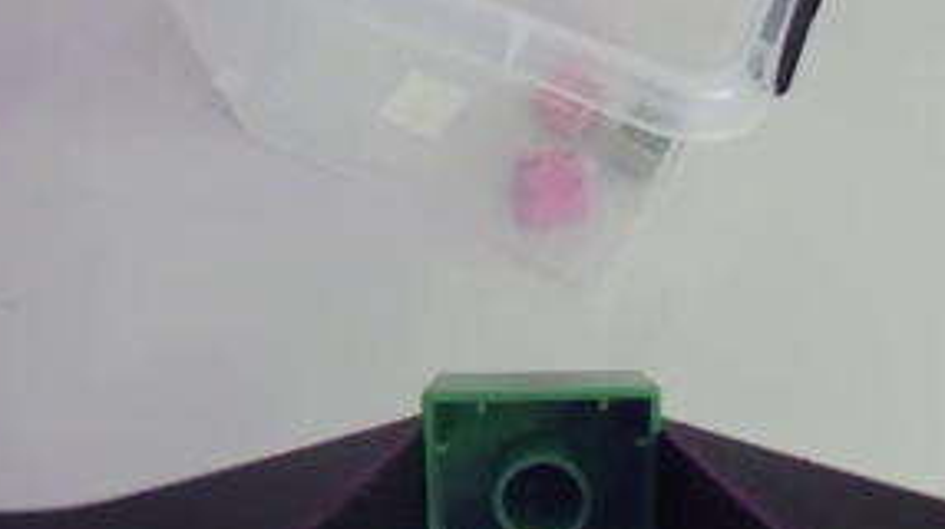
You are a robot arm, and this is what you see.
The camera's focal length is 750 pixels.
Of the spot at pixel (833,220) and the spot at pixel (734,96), the spot at pixel (734,96) is higher.
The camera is 0.327 metres above the table.
